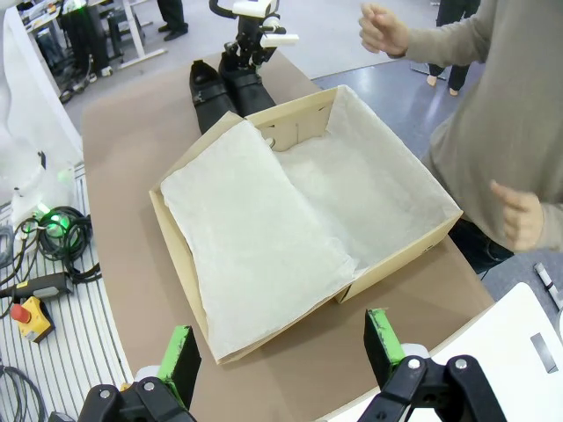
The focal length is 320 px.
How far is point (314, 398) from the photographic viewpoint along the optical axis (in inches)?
15.91

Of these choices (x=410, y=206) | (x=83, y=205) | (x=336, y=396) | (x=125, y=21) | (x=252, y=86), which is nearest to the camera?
(x=336, y=396)

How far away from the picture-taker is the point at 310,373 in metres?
0.425

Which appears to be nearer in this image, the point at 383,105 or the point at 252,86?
the point at 252,86

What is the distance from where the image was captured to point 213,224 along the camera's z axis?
0.510m

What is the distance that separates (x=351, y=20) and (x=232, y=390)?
3568 millimetres

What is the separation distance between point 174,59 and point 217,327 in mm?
2743

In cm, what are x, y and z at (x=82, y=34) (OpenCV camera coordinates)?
(-183.0, -168.2, 216.2)

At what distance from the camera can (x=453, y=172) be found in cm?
61.0

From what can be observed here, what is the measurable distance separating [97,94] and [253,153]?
102.39 inches

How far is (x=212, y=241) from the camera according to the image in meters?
0.505

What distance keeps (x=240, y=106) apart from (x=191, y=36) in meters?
2.753

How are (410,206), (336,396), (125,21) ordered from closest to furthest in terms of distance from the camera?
1. (336,396)
2. (410,206)
3. (125,21)

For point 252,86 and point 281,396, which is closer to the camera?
point 281,396

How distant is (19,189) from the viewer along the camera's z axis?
57.5cm

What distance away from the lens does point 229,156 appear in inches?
20.38

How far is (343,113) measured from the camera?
61.0cm

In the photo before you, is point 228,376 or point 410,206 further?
point 410,206

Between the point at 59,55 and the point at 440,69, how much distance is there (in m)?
3.820

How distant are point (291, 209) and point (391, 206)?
23.2 centimetres

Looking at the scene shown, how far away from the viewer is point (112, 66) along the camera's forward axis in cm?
255.7

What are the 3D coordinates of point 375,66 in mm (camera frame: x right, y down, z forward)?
(791, -1289, 2418)

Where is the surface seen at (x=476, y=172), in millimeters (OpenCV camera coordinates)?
(384, -90, 546)
